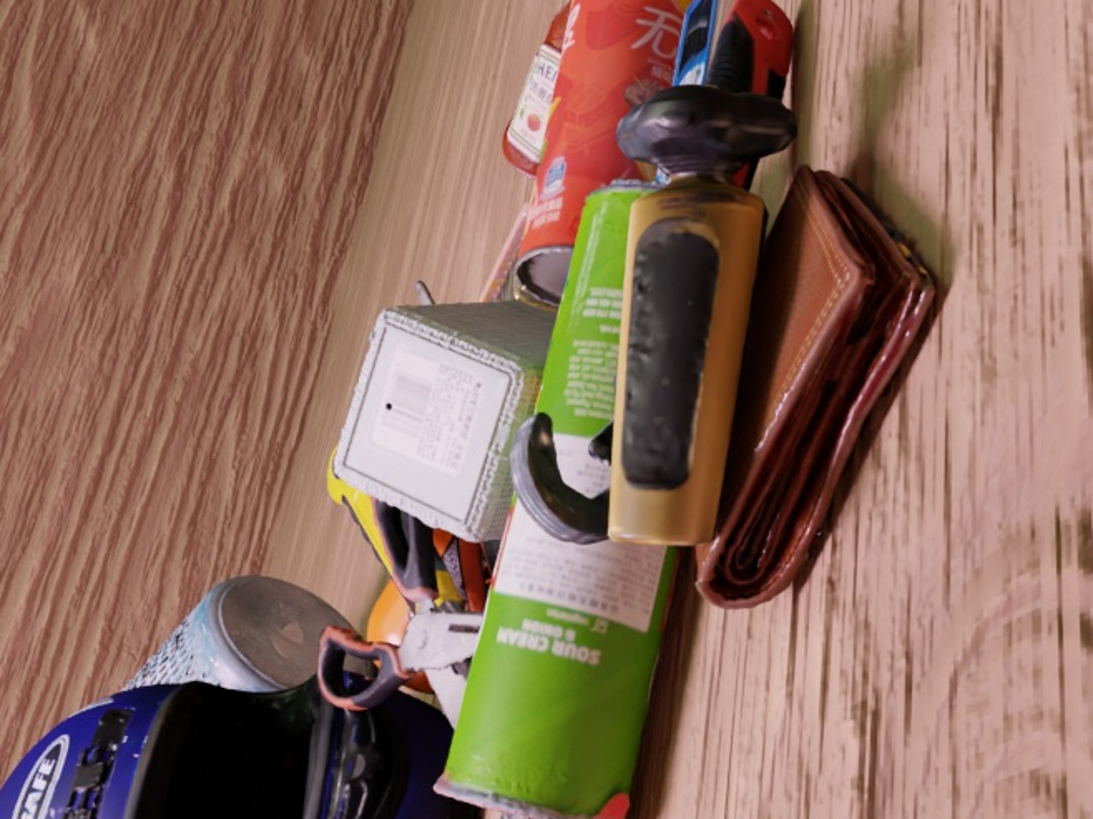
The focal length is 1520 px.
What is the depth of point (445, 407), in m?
0.618
